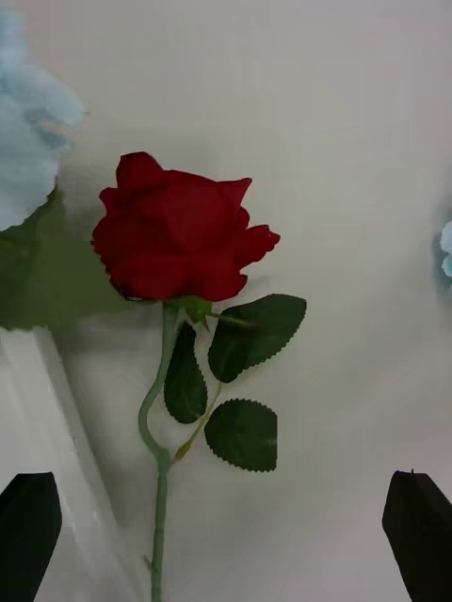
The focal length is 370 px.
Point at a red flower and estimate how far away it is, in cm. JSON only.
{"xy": [153, 230], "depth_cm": 15.3}
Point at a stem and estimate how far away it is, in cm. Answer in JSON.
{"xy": [185, 448], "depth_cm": 21.3}
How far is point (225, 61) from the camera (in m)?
0.228
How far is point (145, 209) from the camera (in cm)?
15.2
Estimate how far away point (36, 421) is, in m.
0.176
